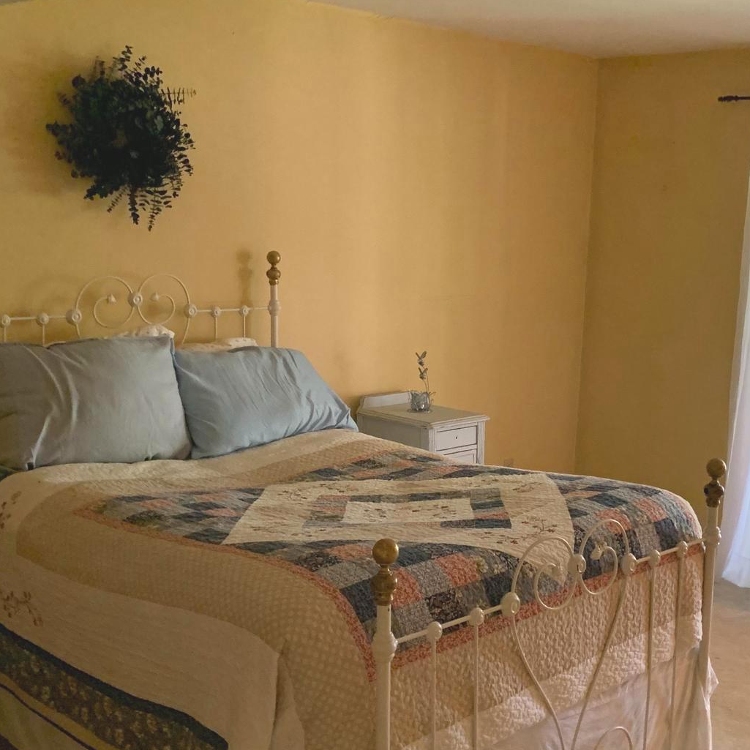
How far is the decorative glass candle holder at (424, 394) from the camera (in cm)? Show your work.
Endpoints: (420, 351), (420, 412)
Actual size ≈ 26.6 cm
Apparent size = 412 - 351 = 61 px
Focal length ≈ 1130 px
Depth = focal length · actual size / apparent size = 1130 · 26.6 / 61 = 492.8 cm
